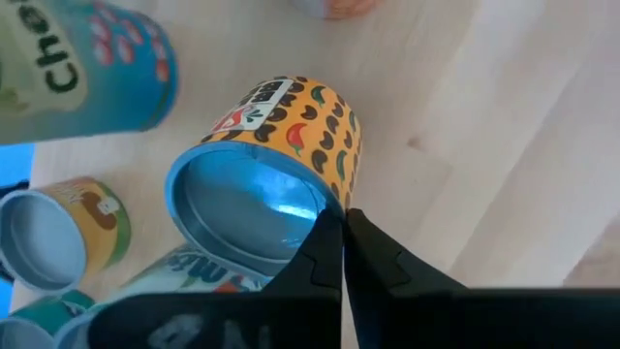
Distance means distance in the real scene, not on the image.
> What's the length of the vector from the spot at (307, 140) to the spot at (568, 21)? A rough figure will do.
They're about 28 cm apart.
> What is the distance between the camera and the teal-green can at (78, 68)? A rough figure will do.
Approximately 11 cm.
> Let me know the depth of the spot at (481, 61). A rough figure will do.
About 27 cm.
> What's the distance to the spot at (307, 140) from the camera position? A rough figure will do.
About 10 cm from the camera.
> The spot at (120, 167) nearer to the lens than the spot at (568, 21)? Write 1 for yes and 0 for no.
1
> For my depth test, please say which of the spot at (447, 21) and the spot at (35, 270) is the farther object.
The spot at (447, 21) is further away.
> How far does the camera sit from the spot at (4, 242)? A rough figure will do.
Close to 18 cm.
